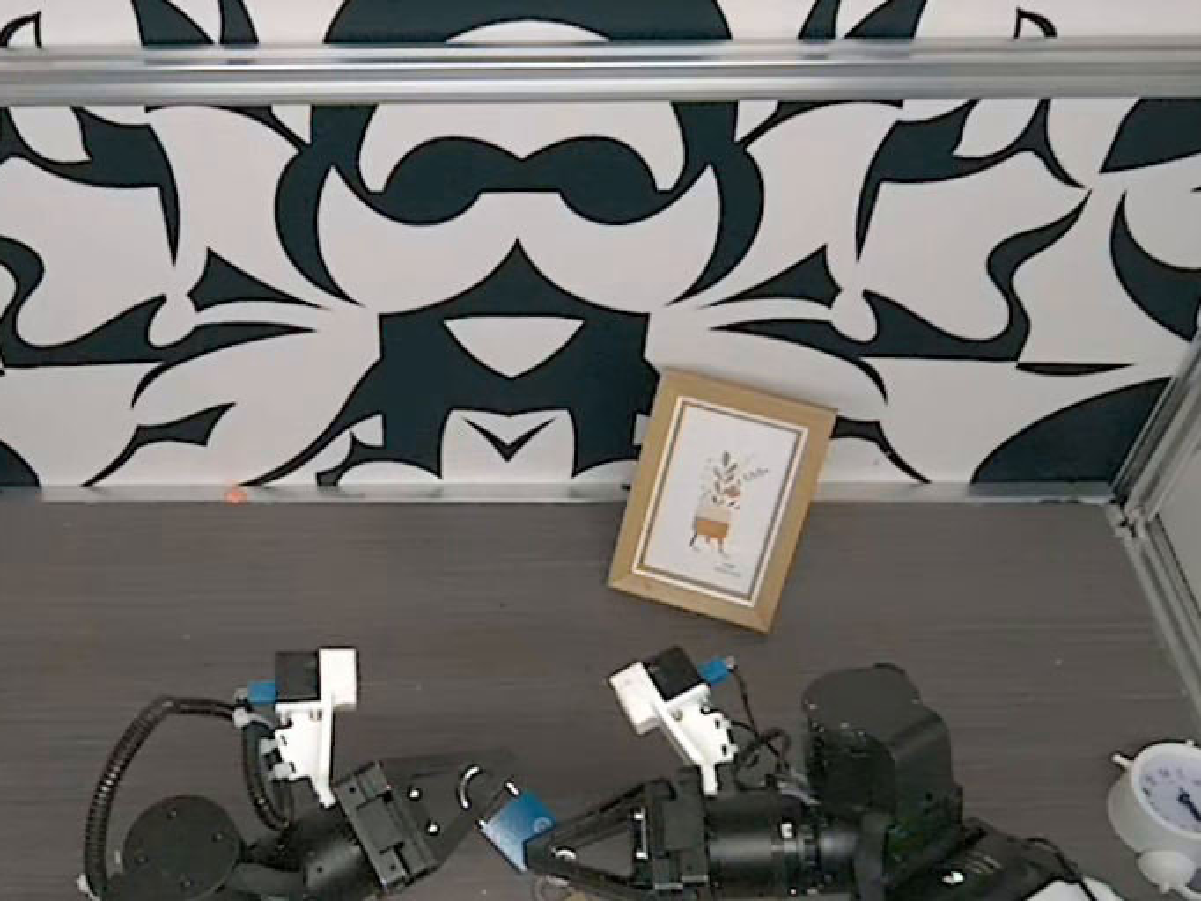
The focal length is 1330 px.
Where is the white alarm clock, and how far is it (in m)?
(1184, 812), 1.001 m
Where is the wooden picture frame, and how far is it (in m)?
(722, 490), 1.117 m
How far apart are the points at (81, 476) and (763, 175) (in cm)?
66.9
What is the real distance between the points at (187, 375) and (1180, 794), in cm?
87.7
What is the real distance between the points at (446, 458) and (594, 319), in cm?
19.3
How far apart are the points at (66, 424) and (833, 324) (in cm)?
69.7
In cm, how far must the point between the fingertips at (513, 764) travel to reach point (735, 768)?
12.4
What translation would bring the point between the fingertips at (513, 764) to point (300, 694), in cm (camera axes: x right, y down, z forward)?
-12.0, -4.1, -1.4
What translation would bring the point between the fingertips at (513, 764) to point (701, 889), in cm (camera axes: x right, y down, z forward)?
9.3, 5.7, -7.6
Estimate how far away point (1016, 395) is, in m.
1.21
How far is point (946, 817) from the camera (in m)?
0.66
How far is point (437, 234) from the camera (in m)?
1.08
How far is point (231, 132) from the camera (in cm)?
101.4
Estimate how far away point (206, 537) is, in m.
1.23
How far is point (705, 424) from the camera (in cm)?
110.5
